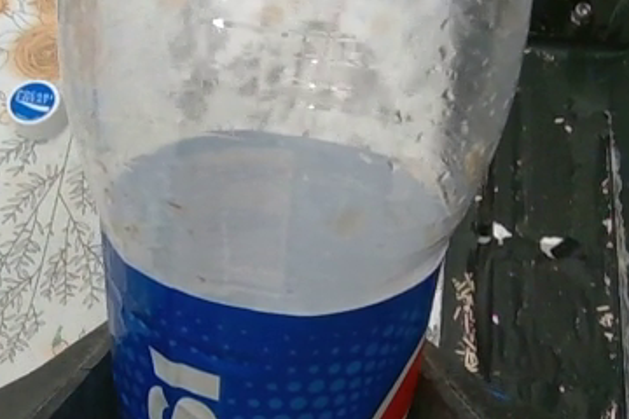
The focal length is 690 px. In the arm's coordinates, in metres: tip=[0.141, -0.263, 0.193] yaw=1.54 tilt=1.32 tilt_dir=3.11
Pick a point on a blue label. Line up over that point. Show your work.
Blue label: pixel (264, 418)
Where the gripper would land: (261, 337)
Gap right in the image ≈ 0.002 m
Gap up in the image ≈ -0.028 m
Image right, in the arm's axes = (cos(yaw), sin(yaw)) = (cos(1.54), sin(1.54)) = (0.031, 1.000)
Image up, in the arm's axes = (-sin(yaw), cos(yaw)) = (-1.000, 0.031)
Move = gap right × image right + gap up × image up = 0.002 × (0.031, 1.000) + (-0.028) × (-1.000, 0.031) = (0.028, 0.001) m
New position = tip + move = (0.141, -0.263) + (0.028, 0.001) = (0.169, -0.262) m
Length of the move = √(0.028² + 0.001²) = 0.028 m
Lined up before the move (within 0.02 m)? 0.028 ≥ 0.02, so no
